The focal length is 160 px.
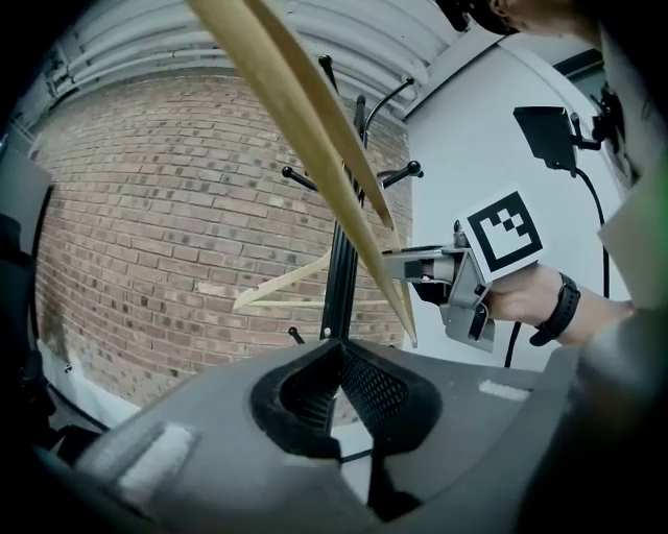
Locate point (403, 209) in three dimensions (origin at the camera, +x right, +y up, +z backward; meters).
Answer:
(0.427, 0.342, -0.899)

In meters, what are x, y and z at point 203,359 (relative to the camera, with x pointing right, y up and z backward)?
(-0.530, -0.386, -0.465)

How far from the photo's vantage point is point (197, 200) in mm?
493

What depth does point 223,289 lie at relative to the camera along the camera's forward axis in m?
0.526

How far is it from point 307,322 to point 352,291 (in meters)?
0.457

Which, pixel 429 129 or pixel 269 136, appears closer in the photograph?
pixel 269 136

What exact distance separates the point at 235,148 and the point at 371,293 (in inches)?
37.64

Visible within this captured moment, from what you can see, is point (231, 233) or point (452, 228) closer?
point (231, 233)

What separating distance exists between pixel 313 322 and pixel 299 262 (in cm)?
26.9

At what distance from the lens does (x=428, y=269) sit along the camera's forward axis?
165 mm

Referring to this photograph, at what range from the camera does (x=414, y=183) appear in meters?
0.935

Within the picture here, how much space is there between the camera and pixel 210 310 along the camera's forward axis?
49.9 cm

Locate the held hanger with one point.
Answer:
(318, 135)

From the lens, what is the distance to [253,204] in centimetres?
58.4

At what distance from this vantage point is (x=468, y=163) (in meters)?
0.582

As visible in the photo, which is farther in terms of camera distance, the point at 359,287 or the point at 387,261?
the point at 359,287

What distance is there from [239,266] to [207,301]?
19.0 cm

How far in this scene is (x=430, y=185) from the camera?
2.681ft
